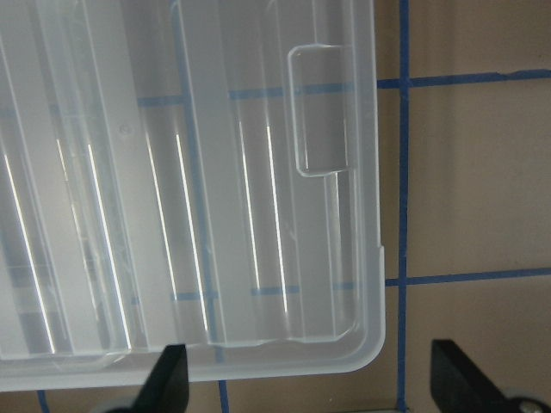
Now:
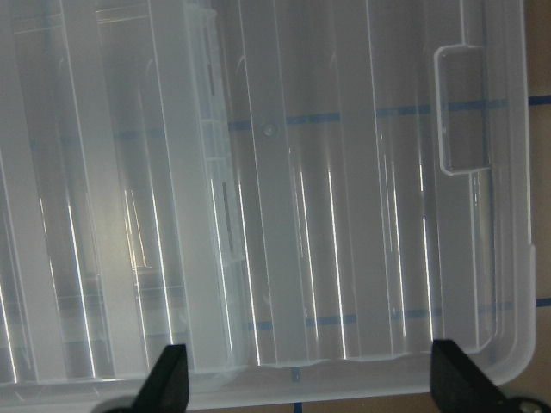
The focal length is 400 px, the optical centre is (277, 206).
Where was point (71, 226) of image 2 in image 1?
out of view
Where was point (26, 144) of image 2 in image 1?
out of view
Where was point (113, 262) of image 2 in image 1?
out of view
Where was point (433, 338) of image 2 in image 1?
[296, 327]
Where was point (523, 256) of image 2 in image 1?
[374, 257]
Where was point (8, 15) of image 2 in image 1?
out of view
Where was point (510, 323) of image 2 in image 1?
[364, 316]
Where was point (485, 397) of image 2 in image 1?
on the gripper
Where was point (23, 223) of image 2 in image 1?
out of view
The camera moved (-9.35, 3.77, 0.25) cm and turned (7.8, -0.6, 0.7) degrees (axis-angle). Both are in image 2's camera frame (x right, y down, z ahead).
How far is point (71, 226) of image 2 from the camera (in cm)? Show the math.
In image 1: out of view, so can't triangulate
Depth by eye ≈ 29.7 cm
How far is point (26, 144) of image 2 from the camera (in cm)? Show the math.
In image 1: out of view, so can't triangulate
Depth by eye ≈ 29.1 cm
